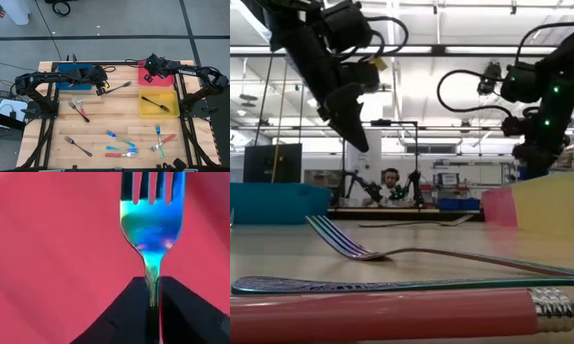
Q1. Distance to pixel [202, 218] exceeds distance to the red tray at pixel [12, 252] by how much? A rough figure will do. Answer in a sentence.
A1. Pixel [202, 218] is more remote from the camera than the red tray at pixel [12, 252] by 3 centimeters.

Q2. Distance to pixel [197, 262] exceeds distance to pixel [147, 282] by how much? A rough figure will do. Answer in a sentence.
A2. Pixel [197, 262] is more remote from the camera than pixel [147, 282] by 11 centimeters.

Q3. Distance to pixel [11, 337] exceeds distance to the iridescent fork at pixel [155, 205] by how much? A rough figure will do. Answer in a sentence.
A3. Pixel [11, 337] is more remote from the camera than the iridescent fork at pixel [155, 205] by 7 centimeters.

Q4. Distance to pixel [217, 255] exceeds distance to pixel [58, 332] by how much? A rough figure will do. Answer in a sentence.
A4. Pixel [217, 255] is more remote from the camera than pixel [58, 332] by 3 centimeters.

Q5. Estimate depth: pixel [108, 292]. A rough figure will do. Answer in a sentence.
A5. Pixel [108, 292] is at a depth of 19 centimeters.

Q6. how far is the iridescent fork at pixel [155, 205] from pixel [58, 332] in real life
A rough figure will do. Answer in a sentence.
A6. The distance separating pixel [58, 332] and the iridescent fork at pixel [155, 205] is roughly 11 centimeters.

